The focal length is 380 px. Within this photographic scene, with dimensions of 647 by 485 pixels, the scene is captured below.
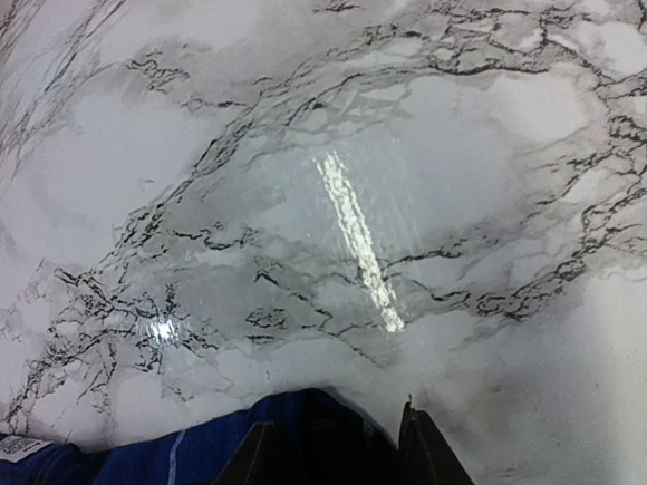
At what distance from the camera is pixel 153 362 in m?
0.133

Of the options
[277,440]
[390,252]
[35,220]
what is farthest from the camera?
[35,220]

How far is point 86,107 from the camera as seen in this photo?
156 millimetres

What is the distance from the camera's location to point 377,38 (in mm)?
116

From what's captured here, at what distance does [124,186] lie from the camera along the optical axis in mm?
143

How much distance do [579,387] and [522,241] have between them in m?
0.048

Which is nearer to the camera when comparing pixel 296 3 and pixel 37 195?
pixel 296 3

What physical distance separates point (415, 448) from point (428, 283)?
1.83 inches

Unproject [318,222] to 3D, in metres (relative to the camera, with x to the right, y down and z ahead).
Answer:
(-0.002, -0.006, 0.118)

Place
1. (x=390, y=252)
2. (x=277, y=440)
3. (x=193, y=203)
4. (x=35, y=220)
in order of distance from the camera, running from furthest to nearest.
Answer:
1. (x=35, y=220)
2. (x=193, y=203)
3. (x=390, y=252)
4. (x=277, y=440)

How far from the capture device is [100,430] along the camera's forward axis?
0.142 meters

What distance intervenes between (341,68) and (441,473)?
11.9 cm

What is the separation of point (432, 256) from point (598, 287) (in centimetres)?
5.2

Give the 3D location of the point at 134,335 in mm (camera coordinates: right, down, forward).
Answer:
(-75, 36, 137)

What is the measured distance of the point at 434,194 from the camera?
108 millimetres

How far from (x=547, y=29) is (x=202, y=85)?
0.415 ft

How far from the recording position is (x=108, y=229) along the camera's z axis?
144 millimetres

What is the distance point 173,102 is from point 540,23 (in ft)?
0.455

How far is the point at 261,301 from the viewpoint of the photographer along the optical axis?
0.399ft

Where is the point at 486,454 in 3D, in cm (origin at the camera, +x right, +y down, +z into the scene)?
(5.0, 6.4, 9.8)

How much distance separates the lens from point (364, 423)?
0.109 m

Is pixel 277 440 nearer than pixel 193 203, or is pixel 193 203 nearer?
pixel 277 440
